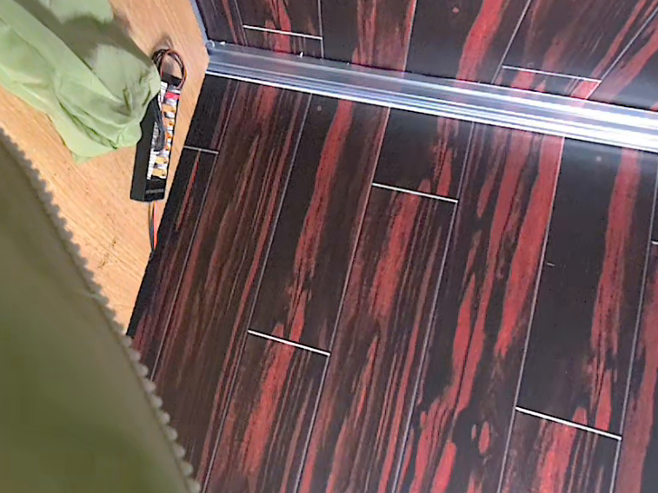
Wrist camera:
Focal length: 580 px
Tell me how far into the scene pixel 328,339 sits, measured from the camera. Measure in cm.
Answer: 77.4
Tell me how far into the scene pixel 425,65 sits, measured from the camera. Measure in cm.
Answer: 82.3
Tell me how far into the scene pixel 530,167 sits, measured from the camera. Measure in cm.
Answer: 84.2
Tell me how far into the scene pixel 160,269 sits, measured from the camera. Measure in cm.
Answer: 79.8
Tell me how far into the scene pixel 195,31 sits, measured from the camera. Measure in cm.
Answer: 76.1
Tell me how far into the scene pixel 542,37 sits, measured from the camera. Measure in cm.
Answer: 73.2
